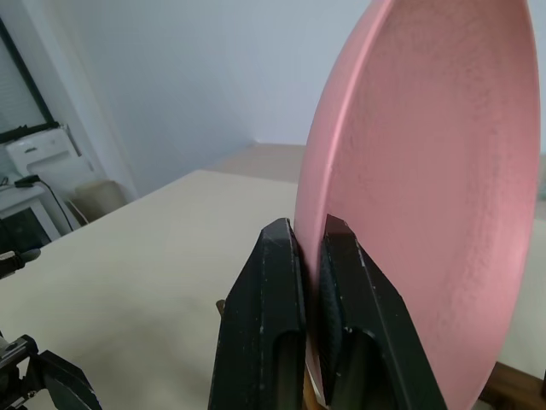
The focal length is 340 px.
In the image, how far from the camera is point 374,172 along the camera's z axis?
0.383 ft

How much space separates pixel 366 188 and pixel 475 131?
3.76 inches

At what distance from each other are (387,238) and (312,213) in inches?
2.73

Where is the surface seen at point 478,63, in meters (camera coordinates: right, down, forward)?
(0.092, -0.062, 0.146)

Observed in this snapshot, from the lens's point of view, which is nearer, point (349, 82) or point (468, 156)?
point (349, 82)

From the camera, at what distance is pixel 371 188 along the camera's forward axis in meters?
0.117

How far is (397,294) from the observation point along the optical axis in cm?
6.5

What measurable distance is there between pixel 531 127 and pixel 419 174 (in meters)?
0.078

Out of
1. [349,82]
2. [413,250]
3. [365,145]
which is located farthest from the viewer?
[413,250]

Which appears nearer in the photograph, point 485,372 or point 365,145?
point 365,145

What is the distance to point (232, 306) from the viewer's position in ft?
0.209

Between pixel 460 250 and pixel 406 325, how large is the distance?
14.3 cm

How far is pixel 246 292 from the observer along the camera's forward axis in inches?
2.56

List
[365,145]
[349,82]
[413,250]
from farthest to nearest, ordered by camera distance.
[413,250], [365,145], [349,82]

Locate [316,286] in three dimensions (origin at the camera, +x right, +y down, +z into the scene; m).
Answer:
(0.010, 0.018, 0.072)

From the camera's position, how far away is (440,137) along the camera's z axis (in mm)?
151

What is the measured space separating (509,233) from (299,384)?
17.8cm

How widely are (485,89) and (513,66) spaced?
0.55 inches

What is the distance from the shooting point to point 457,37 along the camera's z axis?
0.132m

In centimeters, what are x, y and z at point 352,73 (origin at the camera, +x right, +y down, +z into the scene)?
(1.8, -2.8, 7.1)

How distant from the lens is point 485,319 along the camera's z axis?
0.577 feet

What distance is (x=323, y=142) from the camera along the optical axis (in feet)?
0.237
